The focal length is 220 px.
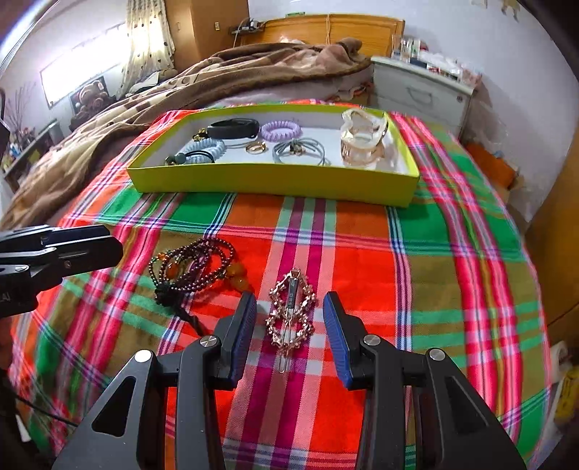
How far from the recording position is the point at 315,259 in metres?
0.143

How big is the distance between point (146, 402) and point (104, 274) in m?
0.152

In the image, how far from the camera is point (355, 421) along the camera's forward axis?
0.082 meters

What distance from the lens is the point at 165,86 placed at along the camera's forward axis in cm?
78.9

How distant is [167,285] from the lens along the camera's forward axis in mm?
126

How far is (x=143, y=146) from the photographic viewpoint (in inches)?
11.09

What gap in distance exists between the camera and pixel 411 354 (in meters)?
0.071

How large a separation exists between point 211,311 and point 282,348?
0.048 metres

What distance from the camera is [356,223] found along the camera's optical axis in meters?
0.160

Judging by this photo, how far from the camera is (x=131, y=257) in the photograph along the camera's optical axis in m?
0.152

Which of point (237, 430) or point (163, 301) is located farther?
point (163, 301)

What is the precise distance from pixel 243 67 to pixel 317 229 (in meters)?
1.069

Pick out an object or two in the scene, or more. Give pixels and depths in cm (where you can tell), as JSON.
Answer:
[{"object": "coiled dark beaded bracelet", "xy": [195, 268]}, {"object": "rose-gold hair clip", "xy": [290, 312], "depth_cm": 12.3}, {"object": "yellow-green tray", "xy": [275, 179], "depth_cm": 16.8}, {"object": "gold ring", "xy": [256, 146]}, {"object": "pale blue coil hair tie", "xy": [205, 146]}, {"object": "brown blanket", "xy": [217, 76], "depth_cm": 48.2}]

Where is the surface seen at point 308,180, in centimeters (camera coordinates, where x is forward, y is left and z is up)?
(16.3, -1.6, 4.7)

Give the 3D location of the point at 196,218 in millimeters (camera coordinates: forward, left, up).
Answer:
(174, 76, 20)

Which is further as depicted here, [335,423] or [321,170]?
[321,170]

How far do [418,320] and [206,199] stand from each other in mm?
191

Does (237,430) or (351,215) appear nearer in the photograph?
(237,430)
